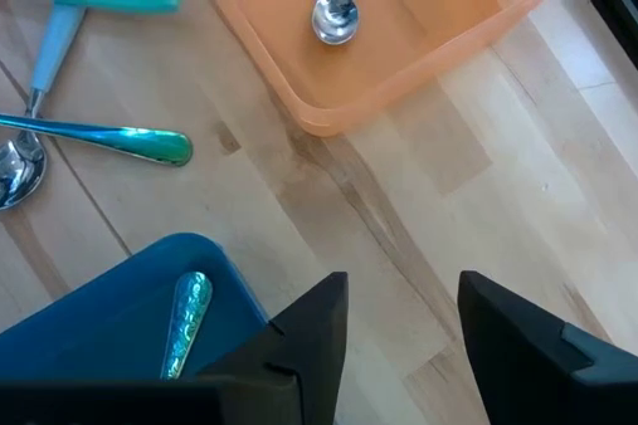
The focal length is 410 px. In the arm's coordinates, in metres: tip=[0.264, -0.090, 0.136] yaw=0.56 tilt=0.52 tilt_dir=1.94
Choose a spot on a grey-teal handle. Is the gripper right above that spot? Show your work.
Grey-teal handle: pixel (162, 146)
Spot straight below the gripper: (368, 292)
Offset right in the image: about -0.121 m
Offset up in the image: about 0.084 m
Image right, in the arm's axes = (cos(yaw), sin(yaw)) = (cos(0.56), sin(0.56)) = (0.847, 0.531)
Image up, in the arm's axes = (-sin(yaw), cos(yaw)) = (-0.531, 0.847)
Move = offset right * image right + offset up * image up = -0.121 * (0.847, 0.531) + 0.084 * (-0.531, 0.847) = (-0.147, 0.007) m
New position = tip + move = (0.264, -0.090) + (-0.147, 0.007) = (0.117, -0.083) m
Length of the move = sqrt((-0.147)^2 + 0.007^2) = 0.147 m
Lined up (within 0.02 m)? 0.147 >= 0.02, so no
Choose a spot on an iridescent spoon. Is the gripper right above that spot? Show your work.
Iridescent spoon: pixel (193, 287)
Spot straight below the gripper: (368, 292)
Offset right in the image: about -0.099 m
Offset up in the image: about 0.003 m
Image right, in the arm's axes = (cos(yaw), sin(yaw)) = (cos(0.56), sin(0.56)) = (0.847, 0.531)
Image up, in the arm's axes = (-sin(yaw), cos(yaw)) = (-0.531, 0.847)
Move = offset right * image right + offset up * image up = -0.099 * (0.847, 0.531) + 0.003 * (-0.531, 0.847) = (-0.085, -0.050) m
New position = tip + move = (0.264, -0.090) + (-0.085, -0.050) = (0.179, -0.140) m
Length of the move = sqrt((-0.085)^2 + (-0.050)^2) = 0.099 m
Lined up (within 0.02 m)? 0.099 >= 0.02, so no
